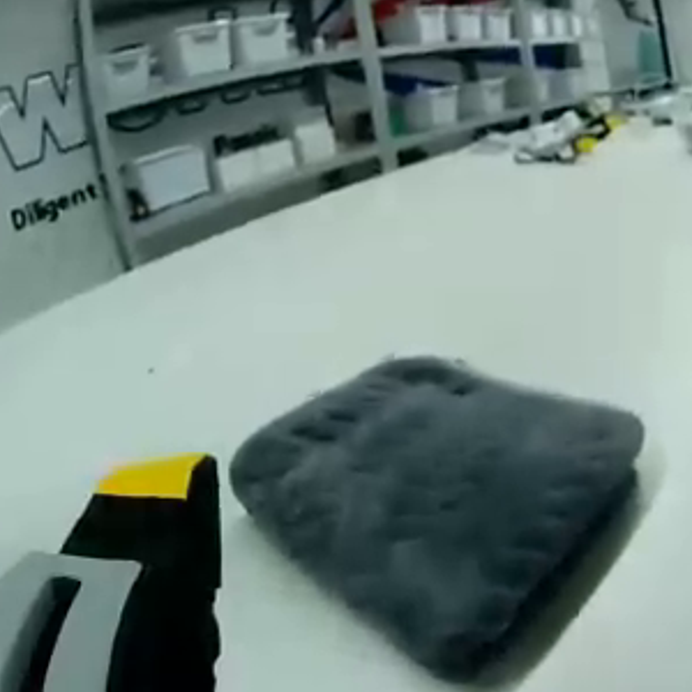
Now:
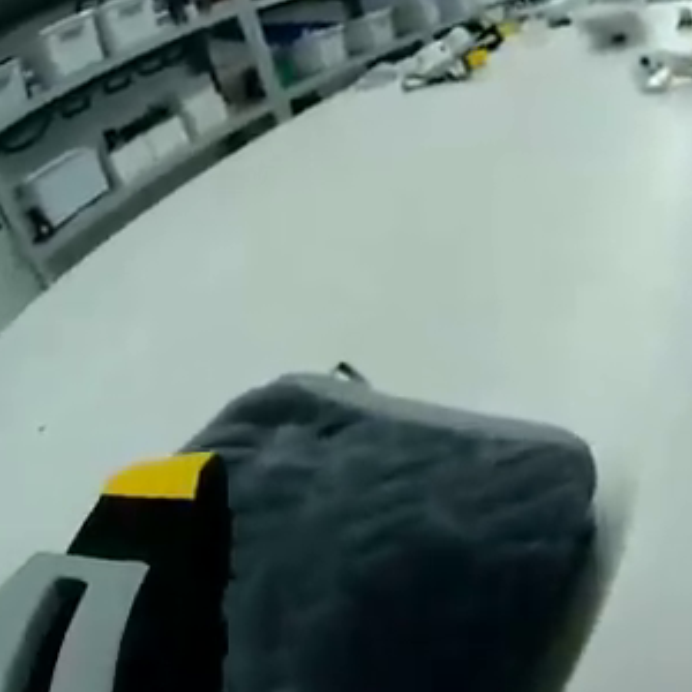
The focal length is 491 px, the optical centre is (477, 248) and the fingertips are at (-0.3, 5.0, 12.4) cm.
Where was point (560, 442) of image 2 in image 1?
[618, 414]
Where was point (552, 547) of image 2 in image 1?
[598, 480]
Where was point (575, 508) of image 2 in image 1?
[622, 455]
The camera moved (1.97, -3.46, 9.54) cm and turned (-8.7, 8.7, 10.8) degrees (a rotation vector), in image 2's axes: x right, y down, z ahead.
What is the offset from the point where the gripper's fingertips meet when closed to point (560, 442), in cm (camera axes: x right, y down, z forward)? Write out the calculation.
Match in image 1: (618, 414)
Lens distortion: significant, but it mostly cancels in the depth
Without the rotation = (618, 414) rotated by (8.7, -8.7, -10.8) degrees = (557, 310)
Parallax in y = 310 - 442 = -132 px
Pixels from centre = 310 - 248 = 62 px
Depth = (focal length · move down - pixels from centre · move ahead) / parallax = (491 · (-3.46) - 62 · 9.54) / (-132) = (-1698.86 - 591.48) / (-132) = -2290.34 / (-132) = 17.4 cm
Right of the camera ≈ 3.1 cm
Down from the camera ≈ 7.3 cm
From the fingertips = (right, down, depth) - fingertips = (3.1, 7.3, 17.4) - (-0.3, 5.0, 12.4) = (3.4, 2.3, 5.0) cm
Between the fingers? no
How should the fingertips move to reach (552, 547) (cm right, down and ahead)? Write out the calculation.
Match in image 1: (598, 480)
Lens distortion: too large to triangulate
Estimated depth ≈ 14.0 cm
Right of the camera ≈ 2.5 cm
Down from the camera ≈ 9.9 cm
From the fingertips = (right, down, depth) - fingertips = (2.5, 9.9, 14.0) - (-0.3, 5.0, 12.4) = (2.8, 4.9, 1.6) cm
Between the fingers? no
